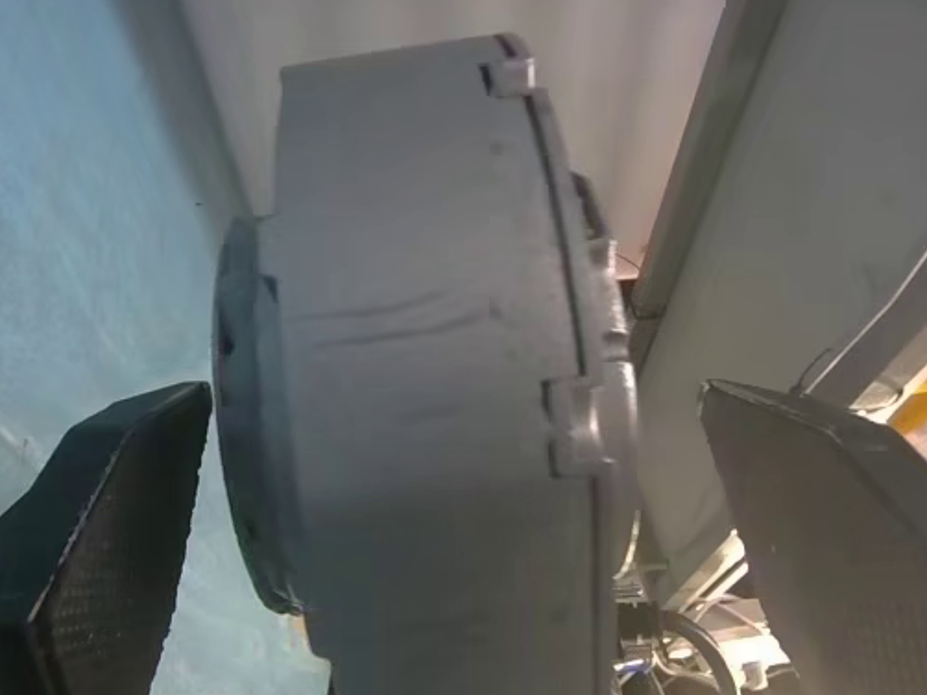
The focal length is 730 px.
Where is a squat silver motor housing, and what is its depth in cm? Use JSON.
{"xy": [427, 377], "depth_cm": 7.4}
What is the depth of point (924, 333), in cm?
34.2
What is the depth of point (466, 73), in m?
0.092
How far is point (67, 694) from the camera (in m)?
0.064
